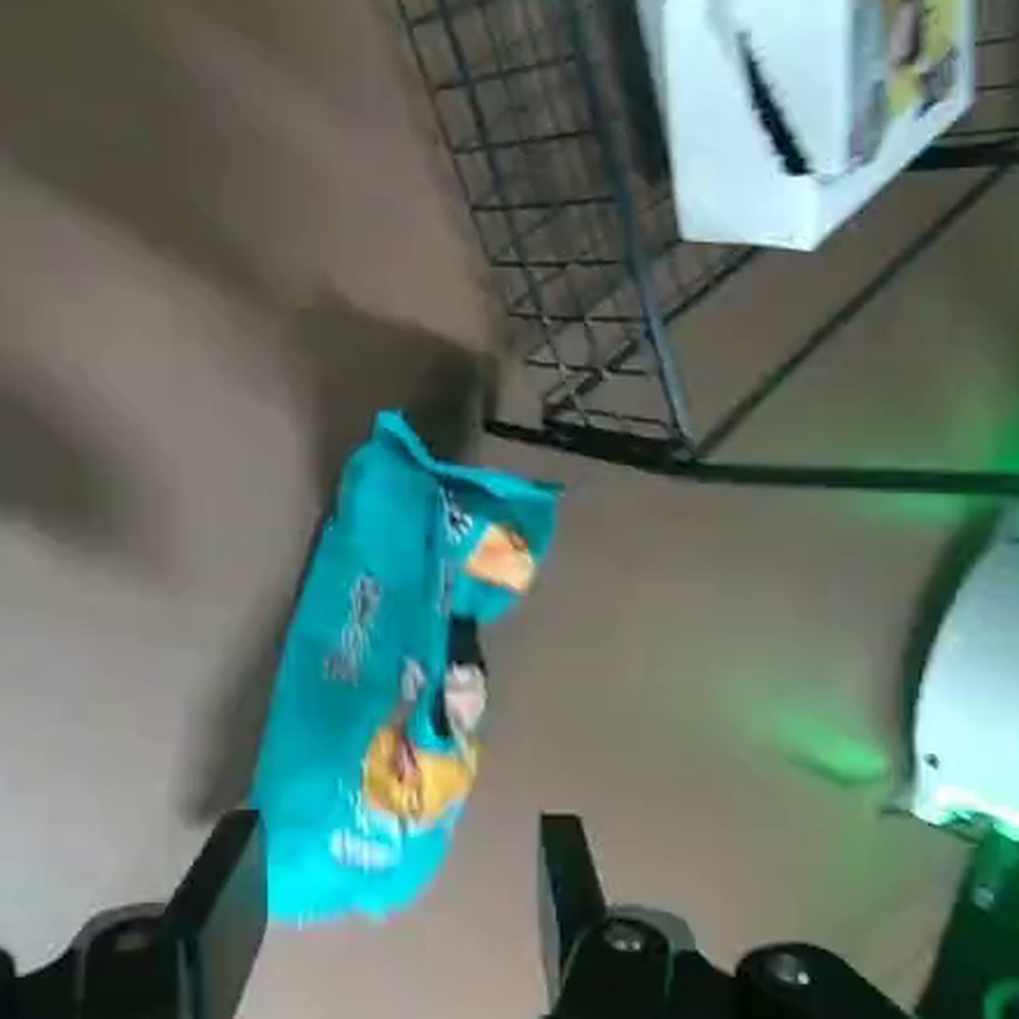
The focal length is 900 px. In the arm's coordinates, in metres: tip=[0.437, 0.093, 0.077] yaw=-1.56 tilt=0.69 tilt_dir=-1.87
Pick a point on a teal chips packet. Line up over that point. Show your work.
Teal chips packet: pixel (394, 671)
Where the gripper would land: (230, 695)
Error right in the picture: about 0.024 m
Error up in the picture: about 0.012 m
Picture right, in the arm's axes = (cos(yaw), sin(yaw)) = (cos(-1.56), sin(-1.56)) = (0.011, -1.000)
Picture up, in the arm's axes = (-sin(yaw), cos(yaw)) = (1.000, 0.011)
Move = error right * picture right + error up * picture up = 0.024 * (0.011, -1.000) + 0.012 * (1.000, 0.011) = (0.012, -0.024) m
New position = tip + move = (0.437, 0.093) + (0.012, -0.024) = (0.449, 0.069) m
Length of the move = sqrt(0.012^2 + (-0.024)^2) = 0.027 m
Lined up to begin with (within 0.02 m)? 0.027 >= 0.02, so no
